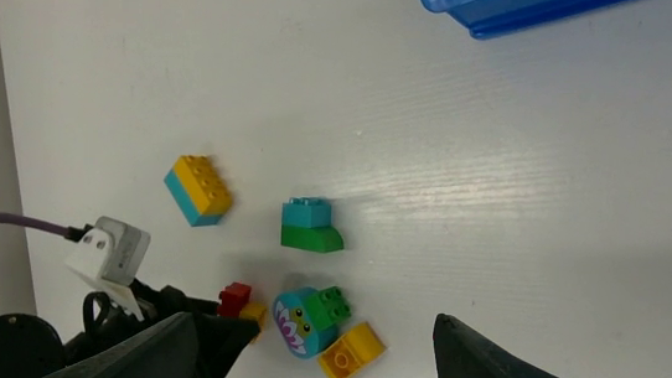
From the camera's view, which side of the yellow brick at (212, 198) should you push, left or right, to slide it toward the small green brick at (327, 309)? left
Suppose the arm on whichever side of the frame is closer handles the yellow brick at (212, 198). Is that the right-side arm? no
